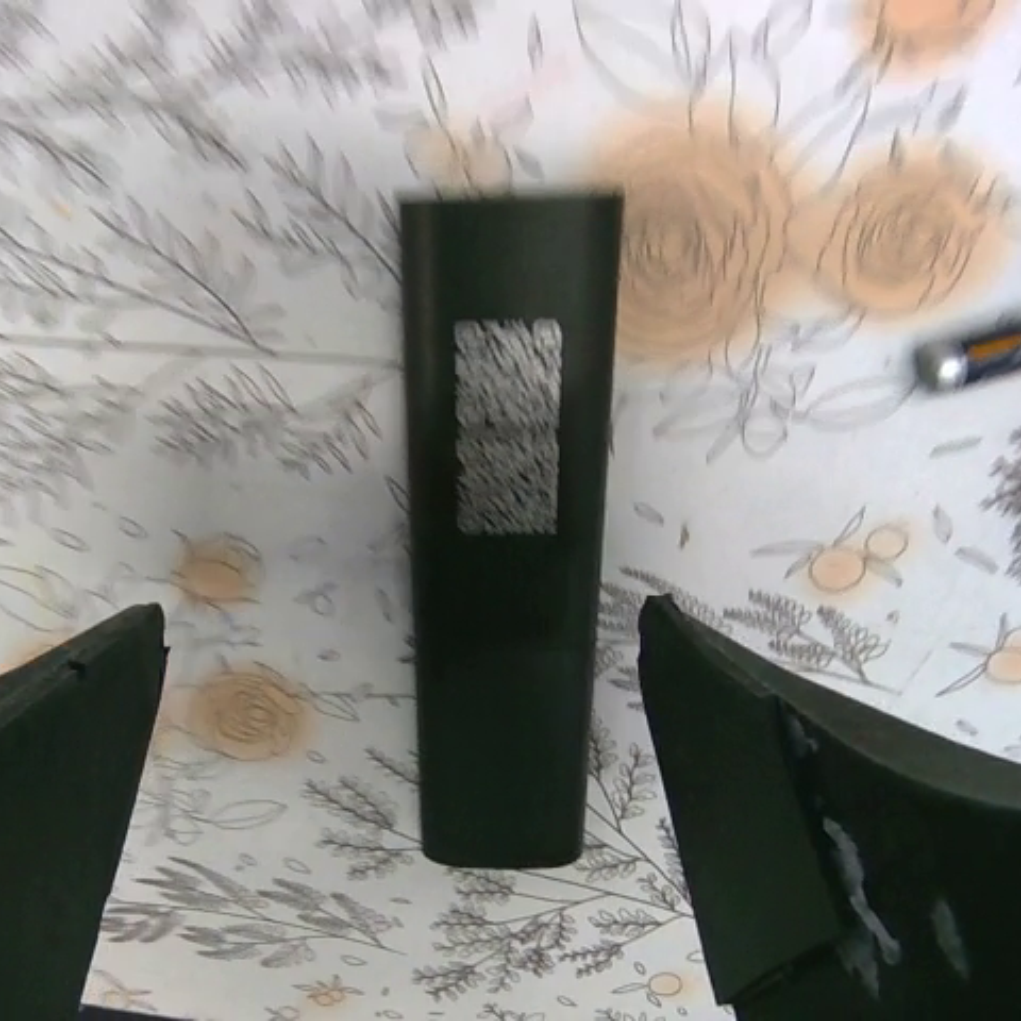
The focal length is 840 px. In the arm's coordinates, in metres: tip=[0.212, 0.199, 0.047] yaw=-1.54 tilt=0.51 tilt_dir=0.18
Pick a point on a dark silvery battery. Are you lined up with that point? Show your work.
Dark silvery battery: at (1005, 347)
Where the gripper would land: (412, 574)
Error right in the picture ≈ 0.108 m
Error up in the picture ≈ 0.046 m
Picture right, in the arm's axes = (cos(yaw), sin(yaw)) = (cos(-1.54), sin(-1.54)) = (0.031, -1.000)
Picture up, in the arm's axes = (-sin(yaw), cos(yaw)) = (1.000, 0.031)
Move = error right * picture right + error up * picture up = 0.108 * (0.031, -1.000) + 0.046 * (1.000, 0.031) = (0.049, -0.107) m
Goal = tip + move = (0.212, 0.199) + (0.049, -0.107) = (0.261, 0.092) m
Distance to move = sqrt(0.049^2 + (-0.107)^2) = 0.118 m
Lined up (within 0.02 m)? 0.118 >= 0.02, so no
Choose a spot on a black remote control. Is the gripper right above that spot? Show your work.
Black remote control: at (509, 532)
Where the gripper would land: (412, 574)
Error right in the picture ≈ 0.019 m
Error up in the picture ≈ 0.009 m
Picture right, in the arm's axes = (cos(yaw), sin(yaw)) = (cos(-1.54), sin(-1.54)) = (0.031, -1.000)
Picture up, in the arm's axes = (-sin(yaw), cos(yaw)) = (1.000, 0.031)
Move = error right * picture right + error up * picture up = 0.019 * (0.031, -1.000) + 0.009 * (1.000, 0.031) = (0.010, -0.019) m
Goal = tip + move = (0.212, 0.199) + (0.010, -0.019) = (0.222, 0.180) m
Distance to move = sqrt(0.010^2 + (-0.019)^2) = 0.021 m
Lined up (within 0.02 m)? 0.021 >= 0.02, so no
